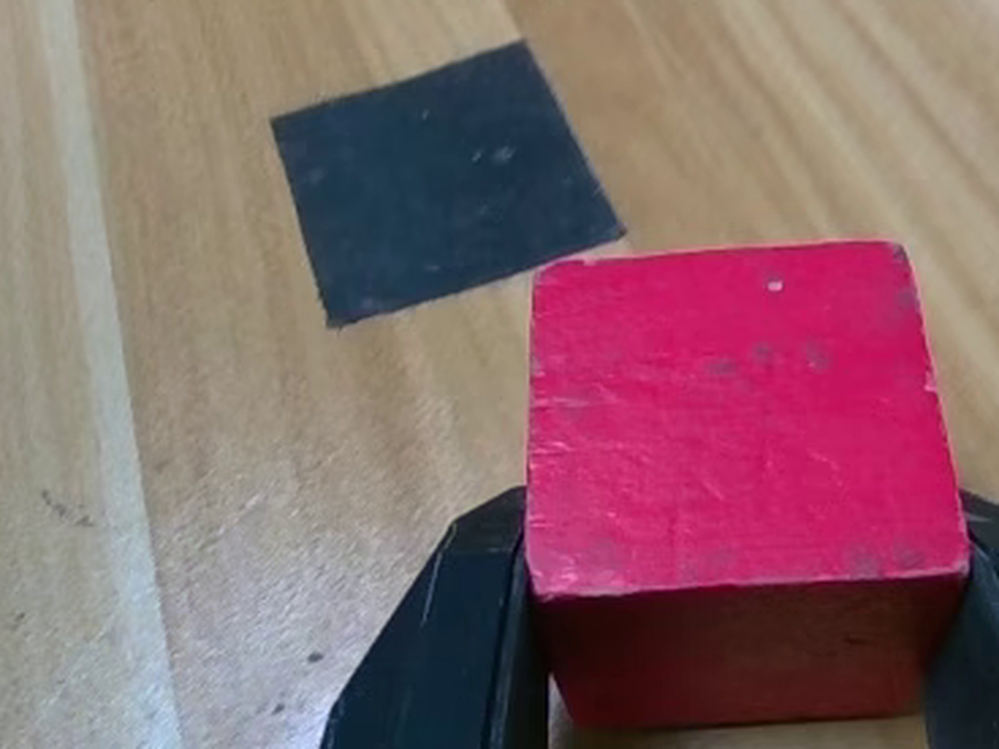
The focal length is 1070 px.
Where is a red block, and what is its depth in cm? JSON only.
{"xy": [750, 549], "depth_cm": 9.6}
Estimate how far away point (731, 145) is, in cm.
18.0
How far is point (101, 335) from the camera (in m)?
0.168
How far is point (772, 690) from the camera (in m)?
0.116
